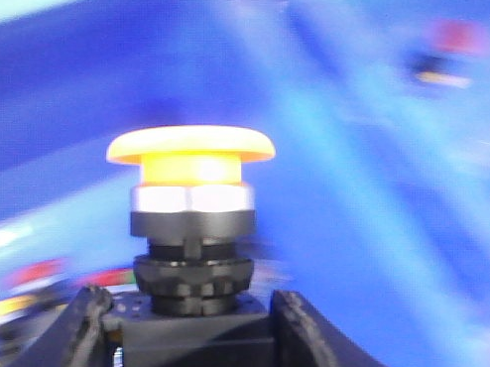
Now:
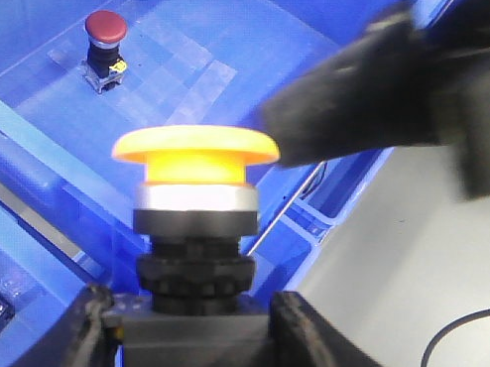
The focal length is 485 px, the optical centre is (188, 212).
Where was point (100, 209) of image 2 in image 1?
[458, 227]
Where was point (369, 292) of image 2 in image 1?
out of view
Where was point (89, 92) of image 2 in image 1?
[387, 96]
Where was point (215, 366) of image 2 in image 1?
moved
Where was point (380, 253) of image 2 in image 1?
out of view
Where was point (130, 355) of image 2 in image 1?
moved
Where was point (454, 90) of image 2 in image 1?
out of view
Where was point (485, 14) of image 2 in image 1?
out of view
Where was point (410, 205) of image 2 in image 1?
out of view
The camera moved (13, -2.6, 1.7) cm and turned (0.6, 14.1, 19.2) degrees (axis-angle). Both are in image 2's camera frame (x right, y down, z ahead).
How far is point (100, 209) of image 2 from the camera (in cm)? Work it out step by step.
Match in image 1: (458, 227)
Lens distortion: small
Corrected for the turn = (458, 227) rotated by (-0.6, -14.1, -19.2) degrees = (312, 168)
Shift in x = 312 − 100 = 212 px
Pixels from centre = 312 − 188 = 124 px
Depth = (focal length × move right − pixels from centre × move ahead) ÷ shift = (485 × 13 − 124 × 1.7) ÷ 212 = (6305 − 210.8) ÷ 212 = 6094.2 ÷ 212 = 28.7 cm
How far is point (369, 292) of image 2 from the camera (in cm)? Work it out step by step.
Match in image 1: out of view, so can't triangulate
Estimated depth ≈ 128.9 cm
